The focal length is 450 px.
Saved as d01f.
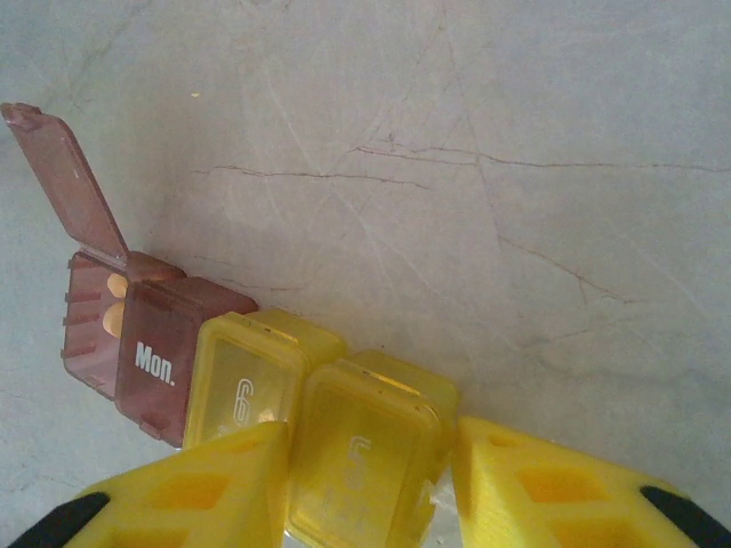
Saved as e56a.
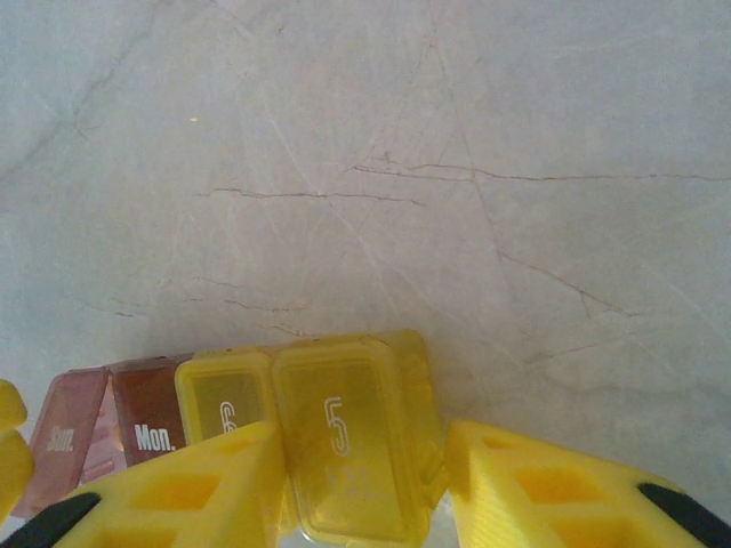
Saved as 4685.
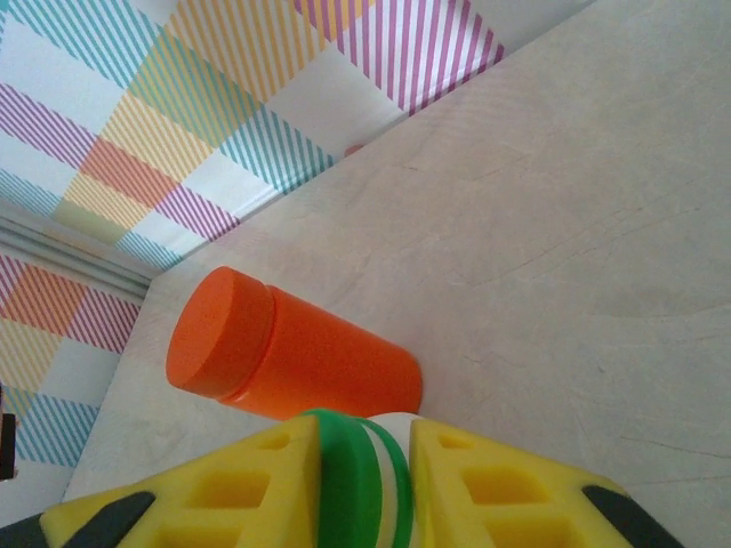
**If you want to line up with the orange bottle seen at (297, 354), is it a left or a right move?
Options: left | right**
left

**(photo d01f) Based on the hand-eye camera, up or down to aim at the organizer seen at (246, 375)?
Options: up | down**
up

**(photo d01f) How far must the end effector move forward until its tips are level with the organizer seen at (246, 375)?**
0.9 centimetres

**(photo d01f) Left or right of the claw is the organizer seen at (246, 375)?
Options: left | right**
left

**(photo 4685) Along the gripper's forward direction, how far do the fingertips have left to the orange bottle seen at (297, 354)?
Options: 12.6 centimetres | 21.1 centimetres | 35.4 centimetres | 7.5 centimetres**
7.5 centimetres

